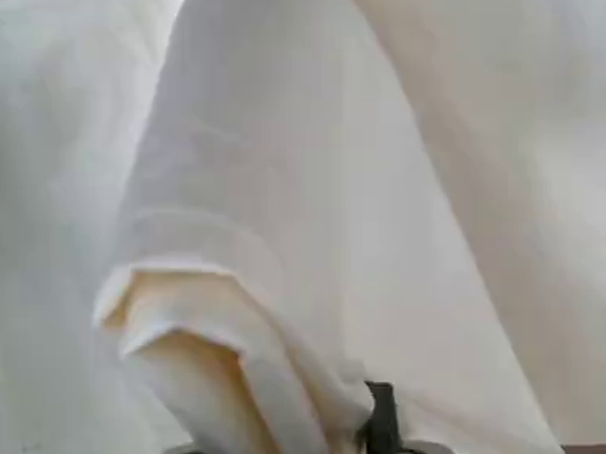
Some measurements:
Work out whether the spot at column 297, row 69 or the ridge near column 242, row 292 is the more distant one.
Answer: Looks like the spot at column 297, row 69.
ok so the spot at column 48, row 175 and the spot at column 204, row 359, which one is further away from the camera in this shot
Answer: Farther: the spot at column 48, row 175
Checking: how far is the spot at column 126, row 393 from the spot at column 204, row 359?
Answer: About 199 millimetres, straight-line.
